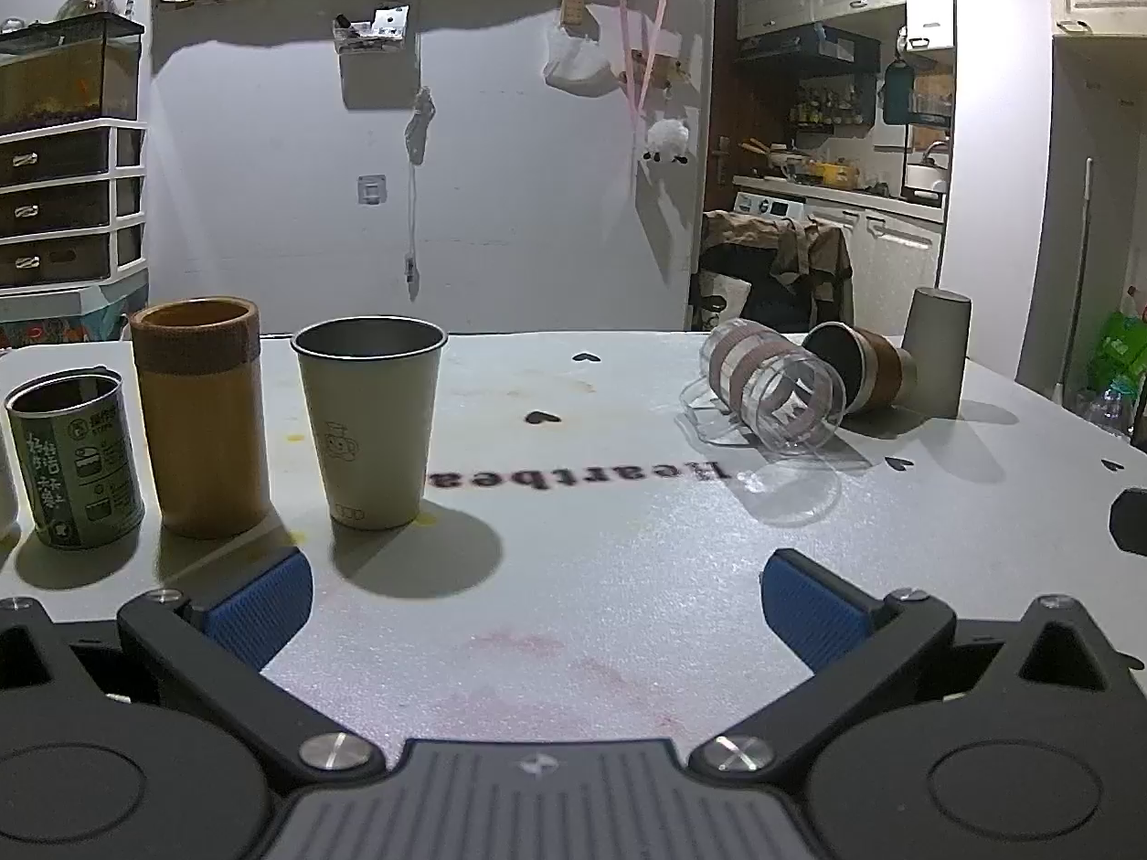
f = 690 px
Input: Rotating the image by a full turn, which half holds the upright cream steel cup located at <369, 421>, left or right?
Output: left
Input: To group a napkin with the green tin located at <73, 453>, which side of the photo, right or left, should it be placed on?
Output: left
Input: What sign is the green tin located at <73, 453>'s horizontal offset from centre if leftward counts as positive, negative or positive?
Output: positive
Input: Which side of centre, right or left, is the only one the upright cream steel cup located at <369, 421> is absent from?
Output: right
